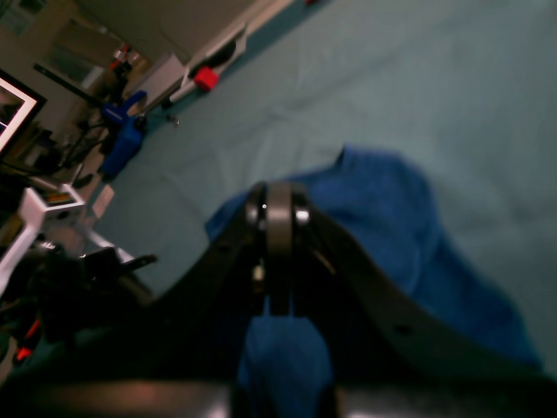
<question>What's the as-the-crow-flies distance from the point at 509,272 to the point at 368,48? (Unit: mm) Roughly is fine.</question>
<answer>around 278 mm</answer>
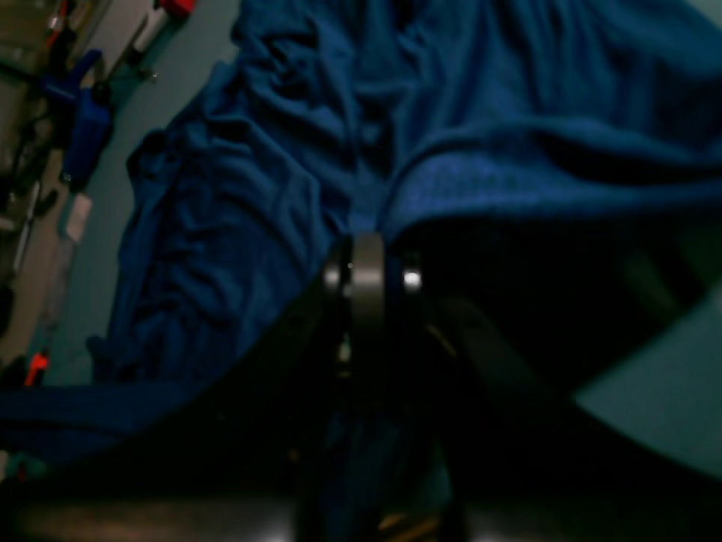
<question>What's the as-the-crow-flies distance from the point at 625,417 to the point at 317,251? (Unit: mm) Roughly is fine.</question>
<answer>around 174 mm</answer>
